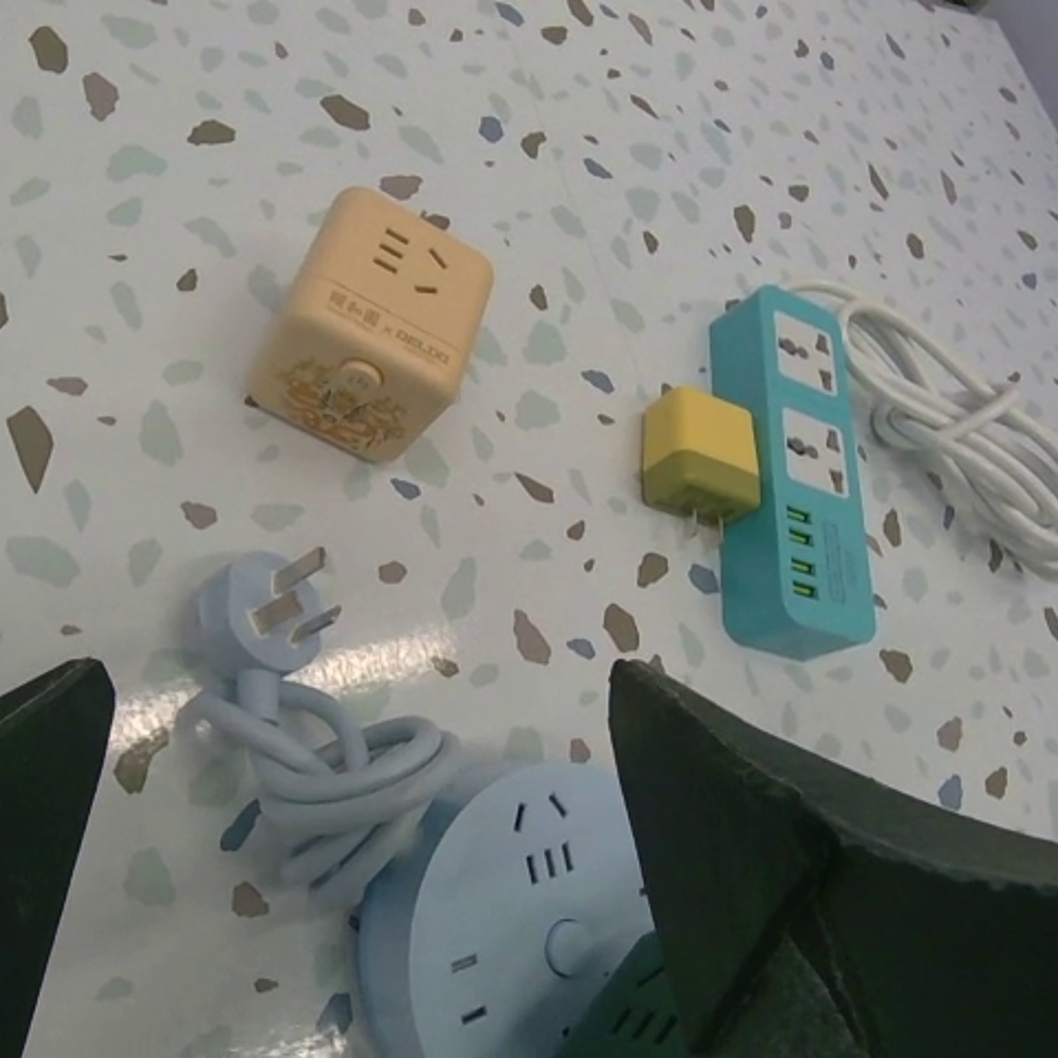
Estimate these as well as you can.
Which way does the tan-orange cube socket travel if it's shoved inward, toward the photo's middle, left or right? right
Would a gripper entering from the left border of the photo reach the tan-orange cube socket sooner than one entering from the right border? yes
